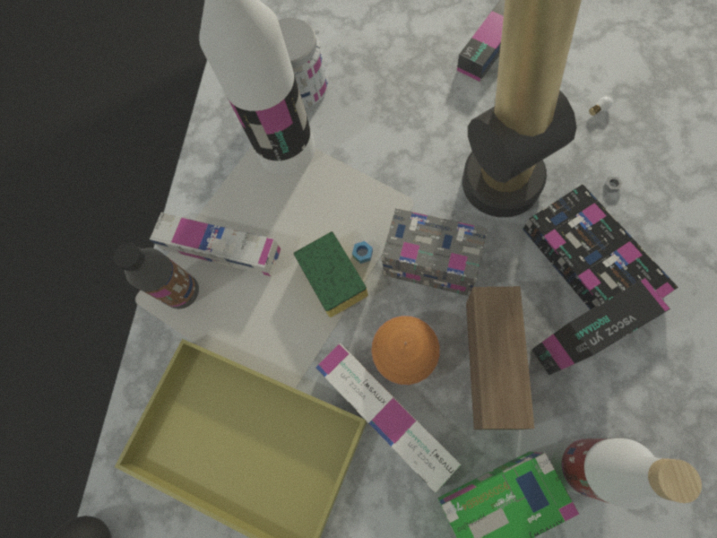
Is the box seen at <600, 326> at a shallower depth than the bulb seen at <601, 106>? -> yes
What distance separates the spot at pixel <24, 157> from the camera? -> approx. 155.1 centimetres
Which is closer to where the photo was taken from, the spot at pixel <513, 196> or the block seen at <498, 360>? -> the block seen at <498, 360>
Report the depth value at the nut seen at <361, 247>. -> approx. 69.2 centimetres
